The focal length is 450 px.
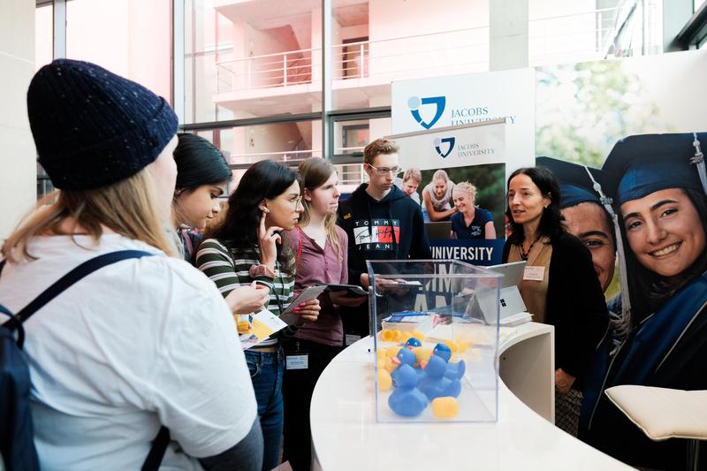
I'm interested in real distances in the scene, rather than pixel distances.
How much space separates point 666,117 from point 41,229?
11.3 feet

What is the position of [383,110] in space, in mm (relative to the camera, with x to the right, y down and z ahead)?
(308, -1257, 4562)

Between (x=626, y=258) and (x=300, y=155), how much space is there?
3368mm

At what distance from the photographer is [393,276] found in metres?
1.39

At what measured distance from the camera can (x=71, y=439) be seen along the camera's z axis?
0.63 meters

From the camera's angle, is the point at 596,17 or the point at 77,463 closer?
the point at 77,463

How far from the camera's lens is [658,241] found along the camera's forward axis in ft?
9.39

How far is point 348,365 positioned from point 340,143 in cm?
348

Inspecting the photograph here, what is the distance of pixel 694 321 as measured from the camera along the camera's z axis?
107 inches

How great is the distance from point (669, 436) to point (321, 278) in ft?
5.06

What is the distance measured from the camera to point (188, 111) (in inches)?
212

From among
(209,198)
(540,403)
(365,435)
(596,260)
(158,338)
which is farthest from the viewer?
(596,260)

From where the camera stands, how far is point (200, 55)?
5.48m

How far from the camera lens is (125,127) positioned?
0.67m

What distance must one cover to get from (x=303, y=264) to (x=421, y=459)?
1501mm

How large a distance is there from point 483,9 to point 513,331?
396 cm

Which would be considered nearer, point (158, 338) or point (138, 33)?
point (158, 338)

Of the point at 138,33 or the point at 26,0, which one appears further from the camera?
the point at 138,33

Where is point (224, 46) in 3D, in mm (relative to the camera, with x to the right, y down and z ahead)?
(-1581, -2326, 5562)

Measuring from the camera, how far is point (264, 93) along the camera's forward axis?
17.5 feet

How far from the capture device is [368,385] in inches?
53.3

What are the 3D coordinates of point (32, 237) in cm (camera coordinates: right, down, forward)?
(-47, 0, 66)

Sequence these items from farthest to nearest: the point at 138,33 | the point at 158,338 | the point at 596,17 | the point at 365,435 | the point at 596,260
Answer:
the point at 138,33 → the point at 596,17 → the point at 596,260 → the point at 365,435 → the point at 158,338
